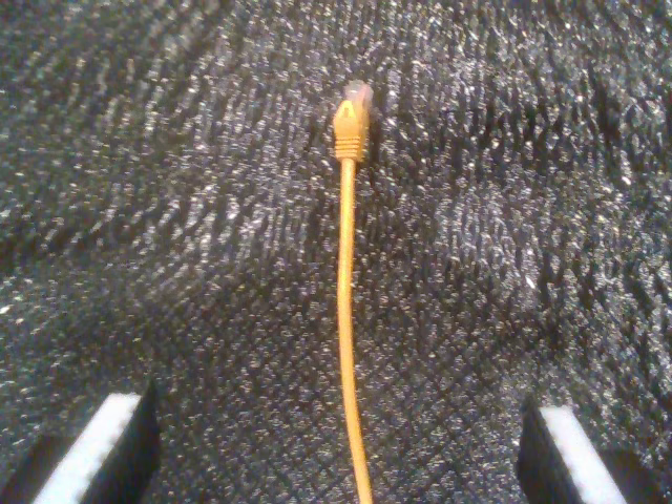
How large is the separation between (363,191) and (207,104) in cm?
8.5

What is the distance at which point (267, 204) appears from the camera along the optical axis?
29.9 centimetres

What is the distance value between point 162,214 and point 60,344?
0.252 feet

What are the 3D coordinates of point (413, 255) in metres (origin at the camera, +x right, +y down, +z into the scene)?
(0.032, 0.003, 0.294)

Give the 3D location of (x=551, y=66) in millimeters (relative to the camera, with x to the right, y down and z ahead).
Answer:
(95, -84, 294)

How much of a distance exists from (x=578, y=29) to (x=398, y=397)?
0.187m

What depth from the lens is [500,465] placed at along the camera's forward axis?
0.942ft

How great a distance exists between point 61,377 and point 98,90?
136mm

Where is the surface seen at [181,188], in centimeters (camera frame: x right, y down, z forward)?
(-7.7, -2.9, 30.2)

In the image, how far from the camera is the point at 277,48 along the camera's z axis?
0.992 feet

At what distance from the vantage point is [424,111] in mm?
297

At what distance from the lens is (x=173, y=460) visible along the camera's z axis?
0.962 feet

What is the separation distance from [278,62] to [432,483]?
0.675 feet

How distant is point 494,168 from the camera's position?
0.293 m

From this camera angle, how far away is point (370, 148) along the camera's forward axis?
0.298 m

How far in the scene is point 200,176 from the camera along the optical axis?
0.990 ft

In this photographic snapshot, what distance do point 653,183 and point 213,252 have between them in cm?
20.2

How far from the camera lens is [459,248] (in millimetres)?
293
